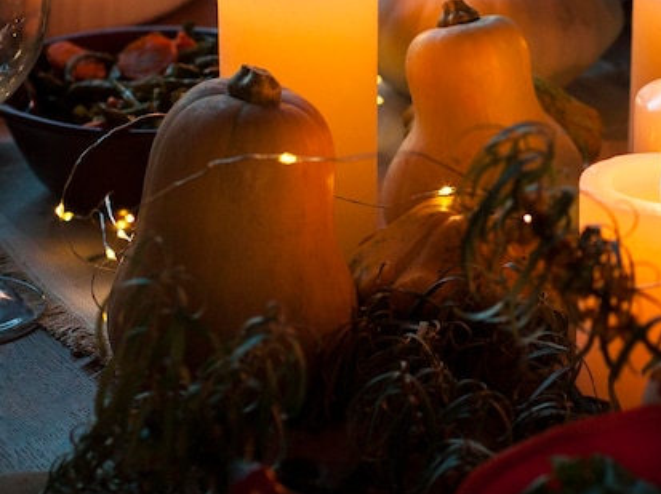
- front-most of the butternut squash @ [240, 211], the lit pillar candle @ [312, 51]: butternut squash
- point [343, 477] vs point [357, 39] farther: point [357, 39]
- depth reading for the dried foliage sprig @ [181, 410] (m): 0.917
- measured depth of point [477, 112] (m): 1.160
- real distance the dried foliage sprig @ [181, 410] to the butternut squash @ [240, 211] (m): 0.122
